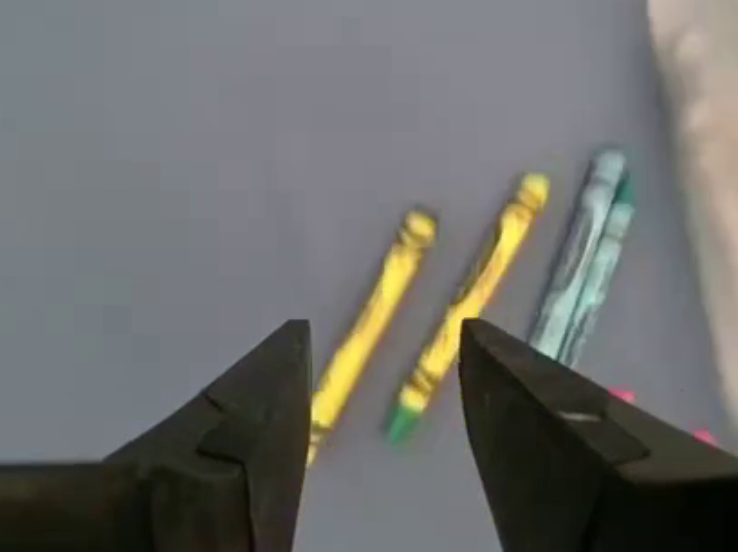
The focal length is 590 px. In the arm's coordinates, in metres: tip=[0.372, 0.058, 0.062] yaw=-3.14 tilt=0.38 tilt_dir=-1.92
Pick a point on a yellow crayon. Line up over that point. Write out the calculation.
Yellow crayon: at (527, 201)
Going straight down, the gripper lands at: (339, 313)
Error right in the image ≈ 0.055 m
Error up in the image ≈ 0.033 m
Image right, in the arm's axes = (cos(yaw), sin(yaw)) = (cos(-3.14), sin(-3.14)) = (-1.000, -0.002)
Image up, in the arm's axes = (-sin(yaw), cos(yaw)) = (0.002, -1.000)
Move = error right · image right + error up · image up = 0.055 · (-1.000, -0.002) + 0.033 · (0.002, -1.000) = (-0.055, -0.033) m
Goal = tip + move = (0.372, 0.058) + (-0.055, -0.033) = (0.317, 0.025) m
Distance to move = √((-0.055)² + (-0.033)²) = 0.064 m
Lined up before the move (within 0.02 m)? 0.064 ≥ 0.02, so no
